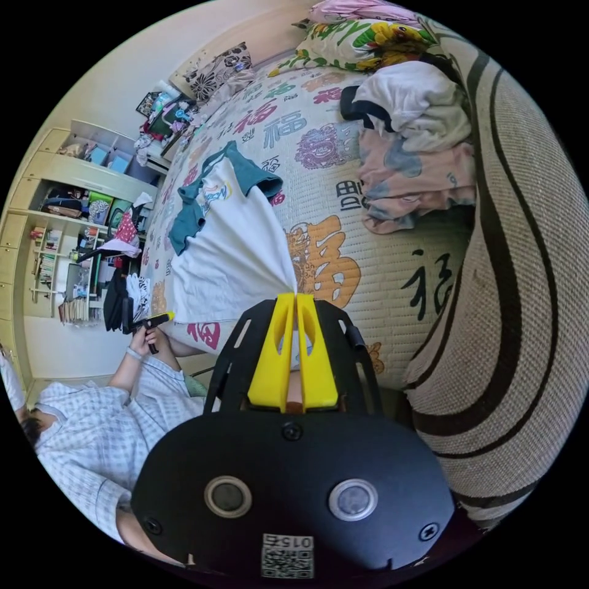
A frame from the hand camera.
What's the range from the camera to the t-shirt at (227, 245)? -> 359 millimetres
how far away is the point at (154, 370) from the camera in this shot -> 450 millimetres
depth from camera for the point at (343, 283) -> 259 millimetres
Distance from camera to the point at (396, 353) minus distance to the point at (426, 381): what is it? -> 98 millimetres
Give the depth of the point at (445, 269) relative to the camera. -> 193 millimetres
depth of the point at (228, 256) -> 358 millimetres
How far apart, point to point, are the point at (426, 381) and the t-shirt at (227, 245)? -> 413 millimetres
